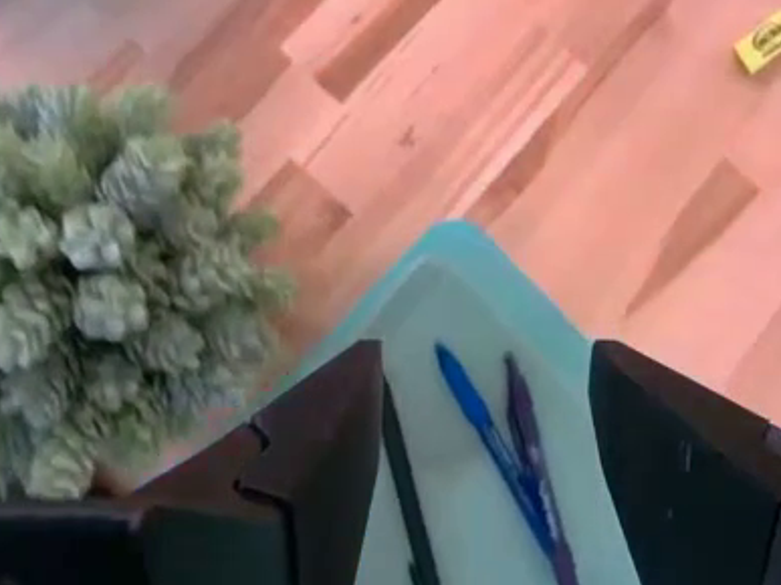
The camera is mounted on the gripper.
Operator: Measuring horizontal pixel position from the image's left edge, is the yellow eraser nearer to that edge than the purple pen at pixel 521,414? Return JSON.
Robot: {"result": "no"}
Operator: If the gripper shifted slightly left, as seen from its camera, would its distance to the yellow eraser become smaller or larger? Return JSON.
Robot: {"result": "larger"}
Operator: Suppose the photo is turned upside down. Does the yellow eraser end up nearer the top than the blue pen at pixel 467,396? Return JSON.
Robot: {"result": "no"}
